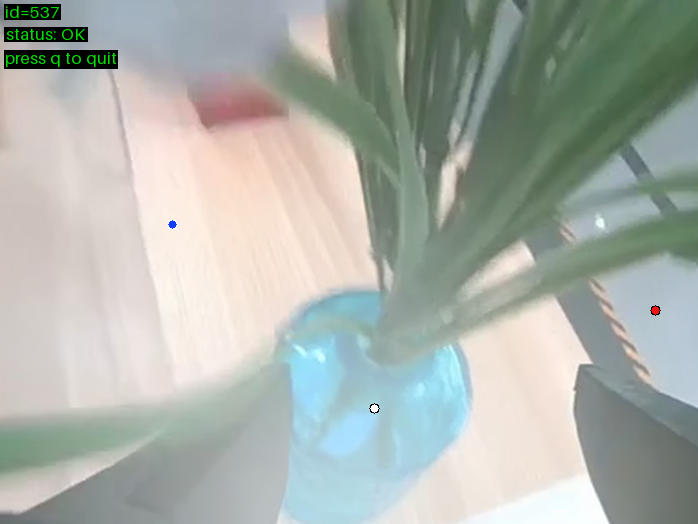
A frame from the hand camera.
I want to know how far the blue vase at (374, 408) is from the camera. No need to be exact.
172 mm

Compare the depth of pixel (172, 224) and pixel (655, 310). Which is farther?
pixel (655, 310)

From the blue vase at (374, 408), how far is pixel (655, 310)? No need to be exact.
1706 mm

